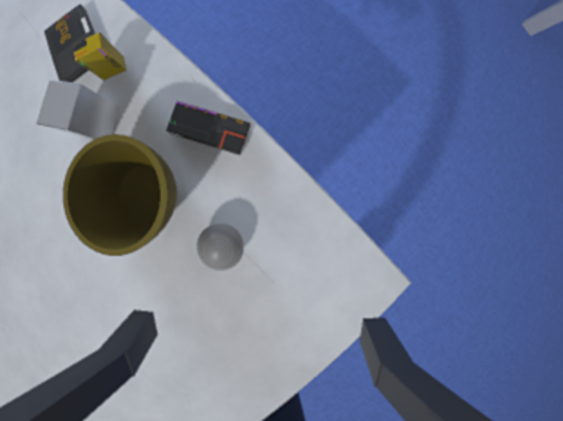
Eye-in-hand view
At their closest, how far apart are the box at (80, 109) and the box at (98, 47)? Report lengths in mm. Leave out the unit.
23
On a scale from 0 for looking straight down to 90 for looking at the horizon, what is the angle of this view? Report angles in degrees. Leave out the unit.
7
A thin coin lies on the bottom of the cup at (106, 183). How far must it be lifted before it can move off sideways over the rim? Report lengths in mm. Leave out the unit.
71
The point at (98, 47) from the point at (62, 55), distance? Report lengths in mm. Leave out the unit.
83
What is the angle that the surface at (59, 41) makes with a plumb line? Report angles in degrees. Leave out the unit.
90
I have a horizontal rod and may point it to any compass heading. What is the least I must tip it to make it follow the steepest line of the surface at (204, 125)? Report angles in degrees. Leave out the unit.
0
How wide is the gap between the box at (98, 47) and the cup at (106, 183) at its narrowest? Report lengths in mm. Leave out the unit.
81
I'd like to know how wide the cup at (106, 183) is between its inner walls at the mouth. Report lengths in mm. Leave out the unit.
75
